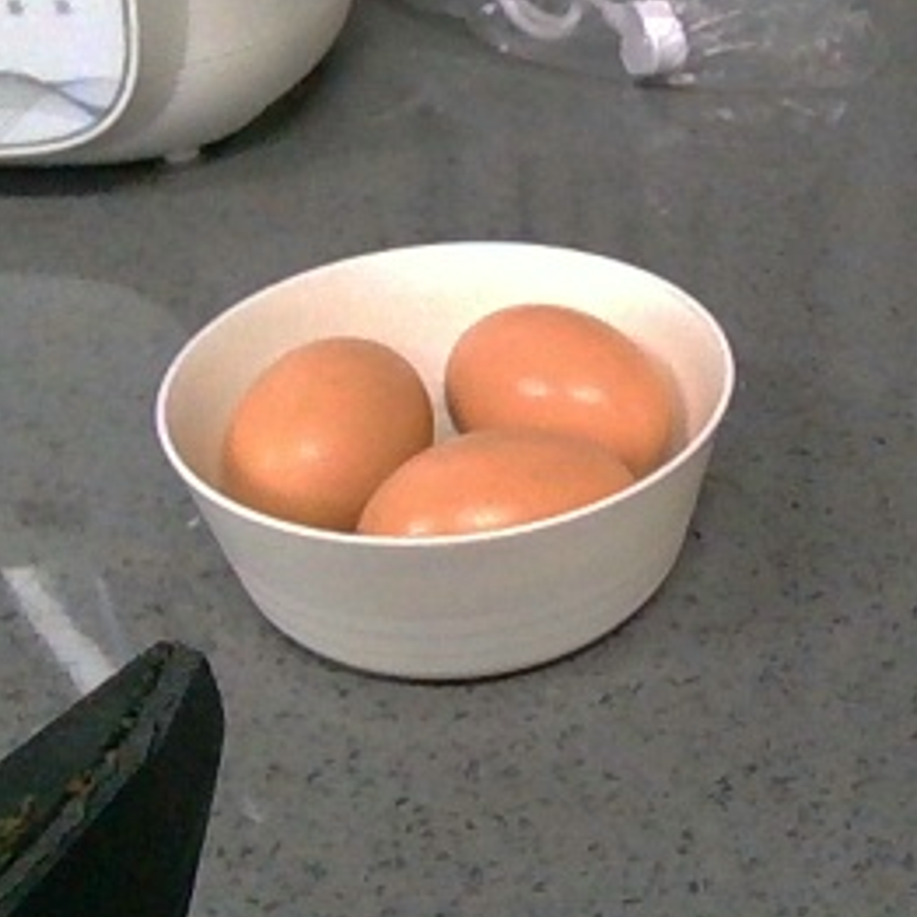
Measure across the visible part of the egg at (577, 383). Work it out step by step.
Actual span ≈ 5.1 cm
Endpoints: (454, 352), (674, 409)
Span in the image = √((674 - 454)² + (409 - 352)²) = 227 px
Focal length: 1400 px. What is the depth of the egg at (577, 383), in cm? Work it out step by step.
Distance = focal length × actual span / span in the image = 1400 × 5.1 / 227 = 31.5 cm
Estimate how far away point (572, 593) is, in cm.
26.2
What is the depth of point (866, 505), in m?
0.326
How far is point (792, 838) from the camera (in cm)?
24.2
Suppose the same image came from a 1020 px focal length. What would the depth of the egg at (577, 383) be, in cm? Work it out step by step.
Distance = focal length × actual span / span in the image = 1020 × 5.1 / 227 = 22.9 cm
